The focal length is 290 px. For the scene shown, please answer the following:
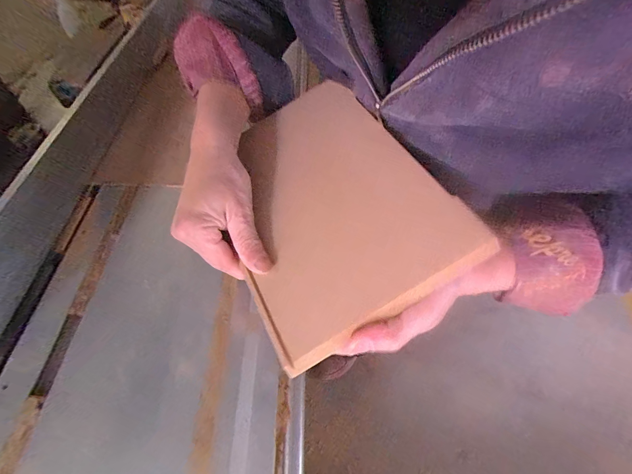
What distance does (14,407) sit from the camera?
0.30 meters

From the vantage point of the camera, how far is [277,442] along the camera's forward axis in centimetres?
30.2

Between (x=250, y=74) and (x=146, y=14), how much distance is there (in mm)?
497

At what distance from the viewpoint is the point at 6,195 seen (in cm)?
33.4

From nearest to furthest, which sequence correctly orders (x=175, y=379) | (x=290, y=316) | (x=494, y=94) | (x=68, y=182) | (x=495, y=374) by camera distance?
(x=494, y=94), (x=290, y=316), (x=175, y=379), (x=68, y=182), (x=495, y=374)

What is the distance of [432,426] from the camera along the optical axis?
106.8 cm

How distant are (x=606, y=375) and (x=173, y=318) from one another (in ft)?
5.23

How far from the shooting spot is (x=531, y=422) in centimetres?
110.3

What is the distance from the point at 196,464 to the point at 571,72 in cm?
41.4

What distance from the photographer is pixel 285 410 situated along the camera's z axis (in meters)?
0.32

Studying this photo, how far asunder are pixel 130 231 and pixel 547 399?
1512mm

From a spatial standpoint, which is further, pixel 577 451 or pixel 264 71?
pixel 577 451

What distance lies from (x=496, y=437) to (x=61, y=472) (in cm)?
130.0

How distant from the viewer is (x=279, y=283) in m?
0.26

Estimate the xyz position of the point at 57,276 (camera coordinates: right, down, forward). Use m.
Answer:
(-0.331, 0.050, 0.373)

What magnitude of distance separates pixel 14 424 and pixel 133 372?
10.7 centimetres

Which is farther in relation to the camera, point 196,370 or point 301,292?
point 196,370

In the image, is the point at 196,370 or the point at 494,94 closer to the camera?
the point at 494,94

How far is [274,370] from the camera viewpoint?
33.4 cm

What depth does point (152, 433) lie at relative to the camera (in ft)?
0.99

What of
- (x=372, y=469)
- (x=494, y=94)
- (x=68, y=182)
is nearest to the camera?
(x=494, y=94)

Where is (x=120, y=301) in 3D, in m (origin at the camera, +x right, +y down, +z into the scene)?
(-0.245, 0.081, 0.364)

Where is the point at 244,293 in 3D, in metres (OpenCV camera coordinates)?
(-0.093, 0.073, 0.376)
